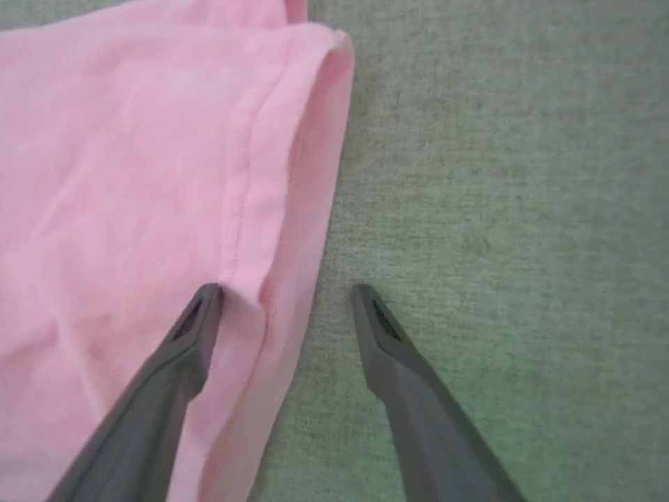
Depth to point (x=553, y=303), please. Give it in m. Depth: 0.097 m.
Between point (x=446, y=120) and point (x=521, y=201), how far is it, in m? Roughly 0.031 m.
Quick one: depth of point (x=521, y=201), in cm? Roughly 10.0 cm from the viewpoint.
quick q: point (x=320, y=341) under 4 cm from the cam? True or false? false
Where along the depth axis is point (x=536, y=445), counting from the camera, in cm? 9.5 cm, roughly.
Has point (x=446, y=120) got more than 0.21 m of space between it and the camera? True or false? false
